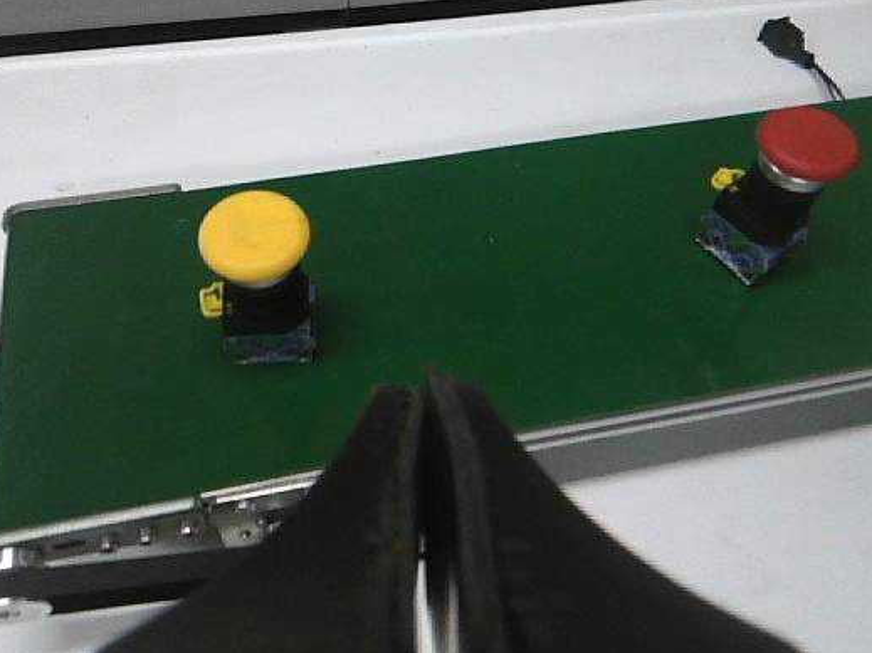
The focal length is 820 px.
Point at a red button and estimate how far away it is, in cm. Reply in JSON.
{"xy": [805, 141], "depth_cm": 32.3}
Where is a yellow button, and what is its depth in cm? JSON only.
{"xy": [256, 230], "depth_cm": 28.9}
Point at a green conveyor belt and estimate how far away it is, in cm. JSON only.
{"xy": [540, 269], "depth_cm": 36.8}
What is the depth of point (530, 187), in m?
0.396
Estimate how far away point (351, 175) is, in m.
0.396
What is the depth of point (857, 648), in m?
0.345
